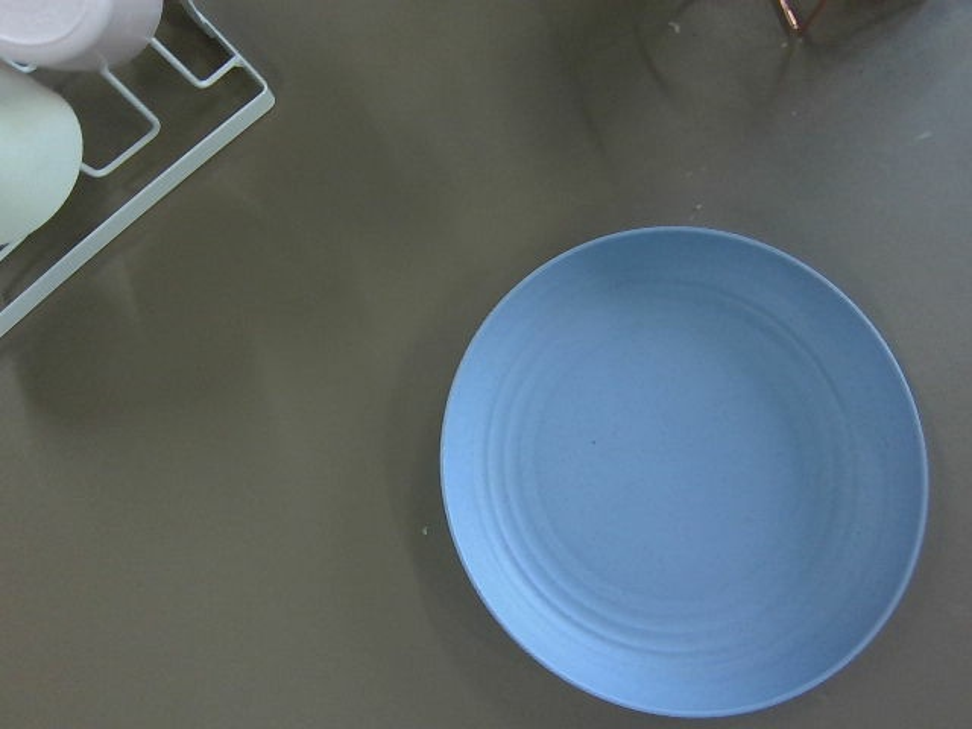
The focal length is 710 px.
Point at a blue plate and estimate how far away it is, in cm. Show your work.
Pixel: (687, 470)
Opposite edges: (442, 472), (925, 472)
Span in pixels = 925 − 442 = 483 px
True span ≈ 22.8 cm
Depth = focal length × true span ÷ span in pixels = 710 × 22.8 ÷ 483 = 33.5 cm
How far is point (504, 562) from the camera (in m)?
0.34
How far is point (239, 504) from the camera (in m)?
0.35
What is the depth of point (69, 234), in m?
0.38
